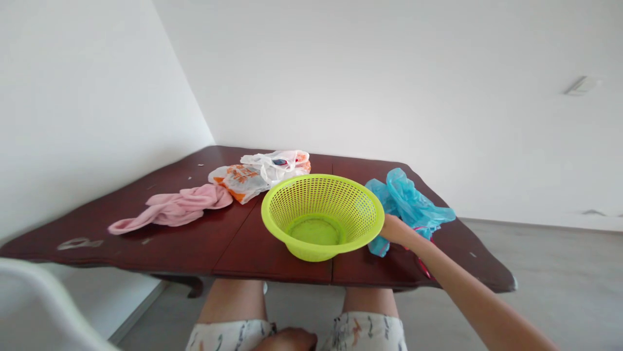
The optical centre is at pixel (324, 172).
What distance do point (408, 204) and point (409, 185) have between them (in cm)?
14.2

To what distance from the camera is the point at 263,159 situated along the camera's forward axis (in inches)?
22.93

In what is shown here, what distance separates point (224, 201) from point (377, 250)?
0.531 meters

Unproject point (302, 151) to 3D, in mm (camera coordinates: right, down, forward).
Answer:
(-94, -120, 643)

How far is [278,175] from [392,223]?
0.434 meters

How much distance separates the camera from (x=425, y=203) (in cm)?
60.1

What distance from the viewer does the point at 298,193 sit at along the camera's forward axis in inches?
16.90

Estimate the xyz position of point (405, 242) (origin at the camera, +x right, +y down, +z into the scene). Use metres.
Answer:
(0.204, 0.233, 0.381)

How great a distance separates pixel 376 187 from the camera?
692 millimetres

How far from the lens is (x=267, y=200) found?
31.4 centimetres

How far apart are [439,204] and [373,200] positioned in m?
0.570

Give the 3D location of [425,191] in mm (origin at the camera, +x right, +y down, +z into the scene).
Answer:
(502, 118, 751)

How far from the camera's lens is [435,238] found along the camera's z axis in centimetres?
52.5

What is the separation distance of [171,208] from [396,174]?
80.7 centimetres

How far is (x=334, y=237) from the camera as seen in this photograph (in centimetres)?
47.8

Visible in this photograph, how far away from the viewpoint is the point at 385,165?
3.547ft

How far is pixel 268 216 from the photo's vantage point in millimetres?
279
